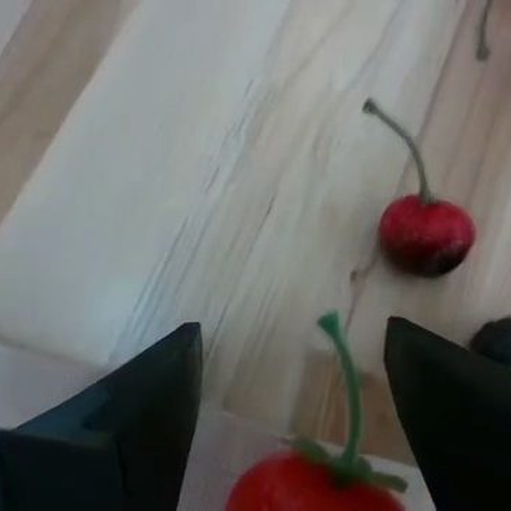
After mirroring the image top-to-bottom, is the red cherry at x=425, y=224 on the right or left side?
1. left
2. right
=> 2
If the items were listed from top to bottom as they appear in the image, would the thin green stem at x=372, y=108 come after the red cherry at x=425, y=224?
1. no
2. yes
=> 1
